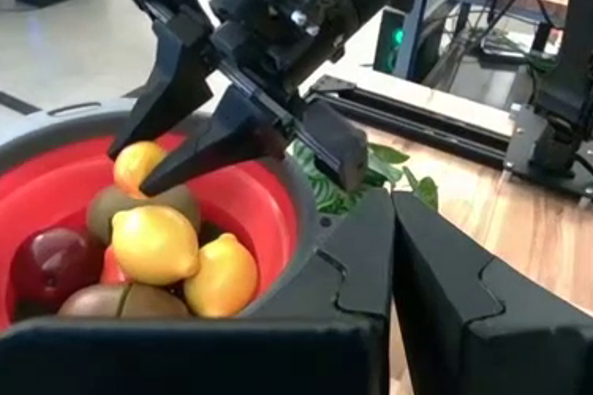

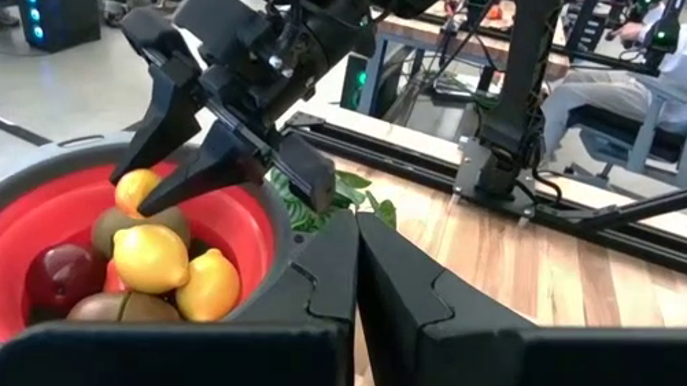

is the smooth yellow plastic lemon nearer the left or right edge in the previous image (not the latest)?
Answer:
left
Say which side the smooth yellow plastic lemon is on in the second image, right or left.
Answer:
left
